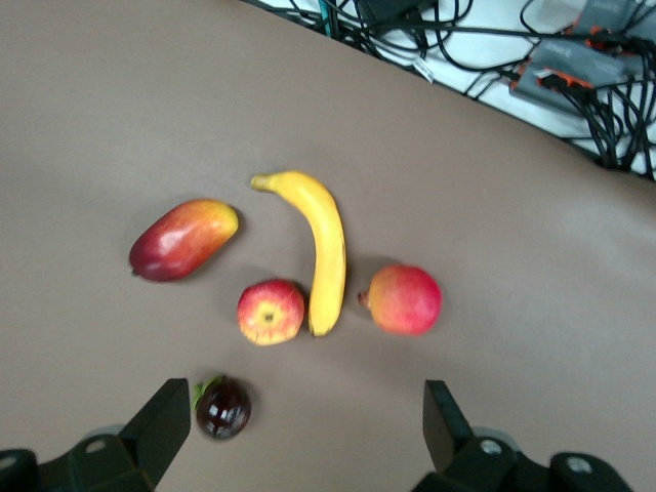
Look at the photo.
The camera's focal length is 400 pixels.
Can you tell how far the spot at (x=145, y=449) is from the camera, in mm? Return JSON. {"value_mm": 116}
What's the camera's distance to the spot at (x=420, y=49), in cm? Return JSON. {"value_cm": 45.1}
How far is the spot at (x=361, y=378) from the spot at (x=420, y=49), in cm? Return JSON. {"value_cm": 38.5}
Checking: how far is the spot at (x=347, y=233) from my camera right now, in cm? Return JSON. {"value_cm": 45.7}
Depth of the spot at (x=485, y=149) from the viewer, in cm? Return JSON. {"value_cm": 45.5}
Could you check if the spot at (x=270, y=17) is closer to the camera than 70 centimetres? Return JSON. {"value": true}
